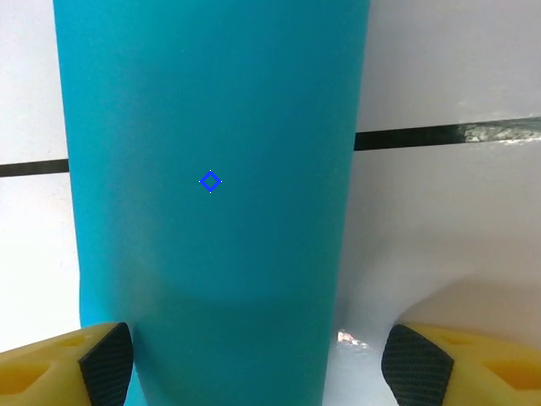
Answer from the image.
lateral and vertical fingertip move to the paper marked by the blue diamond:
1.2 cm to the left, then 4.0 cm up.
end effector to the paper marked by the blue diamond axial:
0.8 cm.
